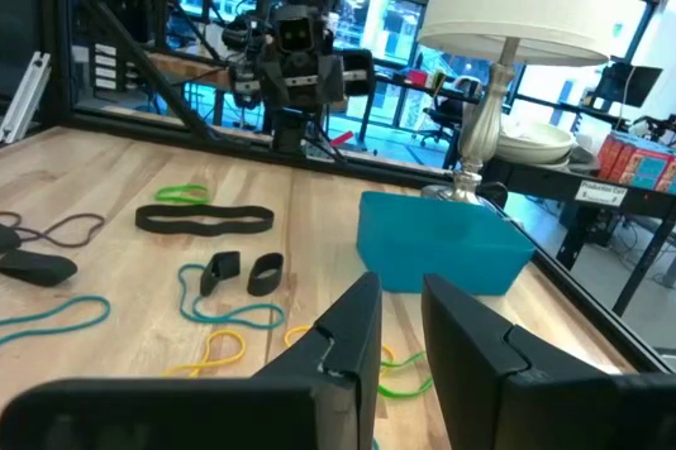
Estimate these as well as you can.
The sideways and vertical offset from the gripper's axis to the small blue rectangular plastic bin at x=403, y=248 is 21 millimetres right and 110 millimetres down.
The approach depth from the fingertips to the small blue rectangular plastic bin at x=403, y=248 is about 279 millimetres.
